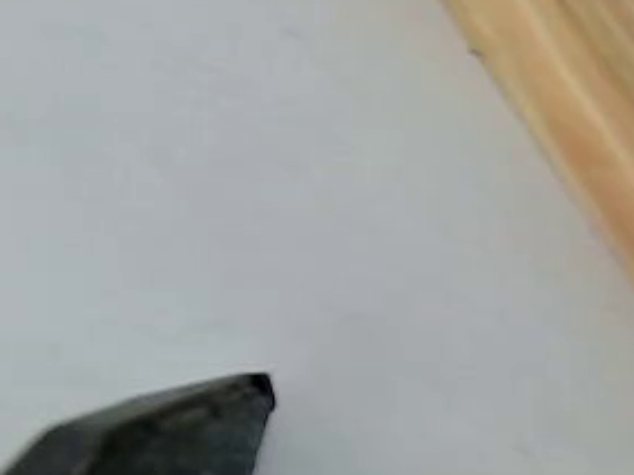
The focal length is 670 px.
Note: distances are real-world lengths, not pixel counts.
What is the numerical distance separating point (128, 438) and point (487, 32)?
147mm

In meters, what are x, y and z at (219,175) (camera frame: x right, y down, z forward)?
(-0.016, -0.010, 0.131)

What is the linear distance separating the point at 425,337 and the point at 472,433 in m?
0.019

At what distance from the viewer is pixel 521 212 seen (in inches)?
5.83

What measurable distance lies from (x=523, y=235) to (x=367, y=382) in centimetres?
5.6

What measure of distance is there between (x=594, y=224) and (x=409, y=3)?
0.079 meters

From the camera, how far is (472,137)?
0.530ft

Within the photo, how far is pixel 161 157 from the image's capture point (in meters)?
0.130

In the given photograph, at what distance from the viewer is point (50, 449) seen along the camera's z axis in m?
0.070

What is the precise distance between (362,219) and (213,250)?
0.095 feet

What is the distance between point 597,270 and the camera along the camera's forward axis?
0.143 meters

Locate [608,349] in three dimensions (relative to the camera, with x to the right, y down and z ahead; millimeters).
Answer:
(58, 22, 128)

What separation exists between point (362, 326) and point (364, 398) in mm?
14

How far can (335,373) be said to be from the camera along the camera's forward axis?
10.9 centimetres

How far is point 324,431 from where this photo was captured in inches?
3.99

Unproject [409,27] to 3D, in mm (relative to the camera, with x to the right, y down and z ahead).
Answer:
(24, -53, 183)

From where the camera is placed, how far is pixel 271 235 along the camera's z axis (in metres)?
0.125

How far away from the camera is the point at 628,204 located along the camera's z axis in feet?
0.472
